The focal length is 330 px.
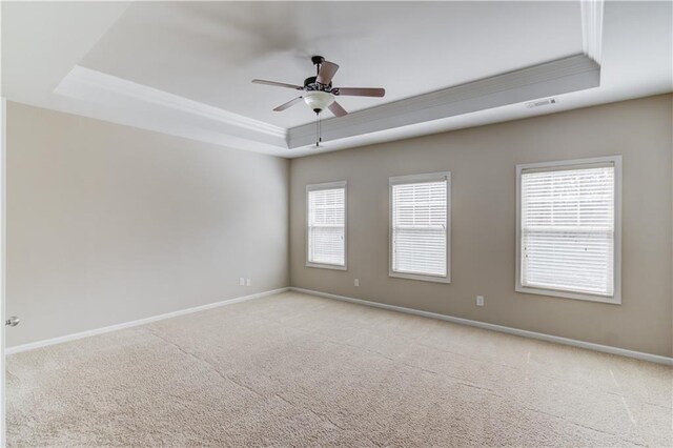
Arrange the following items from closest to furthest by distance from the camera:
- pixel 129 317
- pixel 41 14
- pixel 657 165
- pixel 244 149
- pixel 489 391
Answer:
pixel 41 14
pixel 489 391
pixel 657 165
pixel 129 317
pixel 244 149

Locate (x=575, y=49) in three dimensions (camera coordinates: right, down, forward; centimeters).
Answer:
(224, -163, 308)

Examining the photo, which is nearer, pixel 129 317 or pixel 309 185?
pixel 129 317

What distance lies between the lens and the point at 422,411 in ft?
8.23

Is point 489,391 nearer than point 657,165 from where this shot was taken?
Yes

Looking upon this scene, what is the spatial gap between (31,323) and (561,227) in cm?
621

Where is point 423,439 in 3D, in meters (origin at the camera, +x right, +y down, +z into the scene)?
(0.58, 1.44, 2.20)

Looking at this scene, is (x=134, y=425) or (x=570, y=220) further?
(x=570, y=220)

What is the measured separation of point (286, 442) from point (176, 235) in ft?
12.4

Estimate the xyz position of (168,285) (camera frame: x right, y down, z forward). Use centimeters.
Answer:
(-252, 92, 493)

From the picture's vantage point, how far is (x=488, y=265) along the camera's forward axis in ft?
14.5

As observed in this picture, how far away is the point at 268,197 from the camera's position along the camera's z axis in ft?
21.2

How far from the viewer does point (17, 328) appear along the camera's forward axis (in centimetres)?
362

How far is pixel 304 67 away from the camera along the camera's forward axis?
3424mm

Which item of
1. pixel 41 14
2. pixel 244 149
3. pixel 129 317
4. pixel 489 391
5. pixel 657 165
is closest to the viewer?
pixel 41 14

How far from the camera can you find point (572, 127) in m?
3.82

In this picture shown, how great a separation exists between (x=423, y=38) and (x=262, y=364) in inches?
135

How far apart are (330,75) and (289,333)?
308 cm

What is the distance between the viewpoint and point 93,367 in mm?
3230

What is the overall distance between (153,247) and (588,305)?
5.64 metres

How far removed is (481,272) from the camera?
4.49 m

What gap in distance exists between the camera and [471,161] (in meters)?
4.57

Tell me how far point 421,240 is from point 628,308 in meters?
2.48
